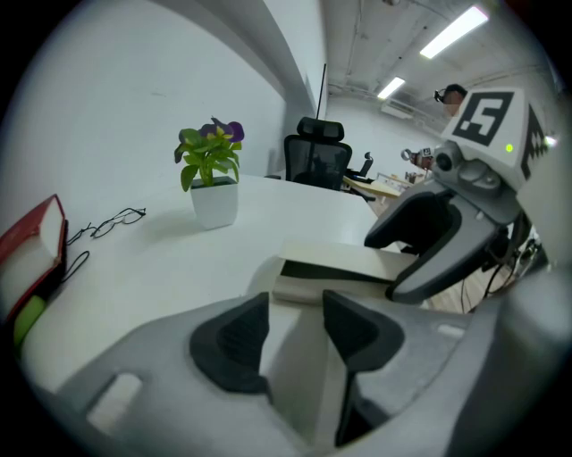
how far away is the spot at pixel [335, 285] from the camera in this shot 117 mm
Can you tell how far the table stand black office chairs @ [317, 161] is from the camera? 916 mm
is the camera less than 88 mm away from the spot at pixel [204, 194]
Reply YES or NO. NO
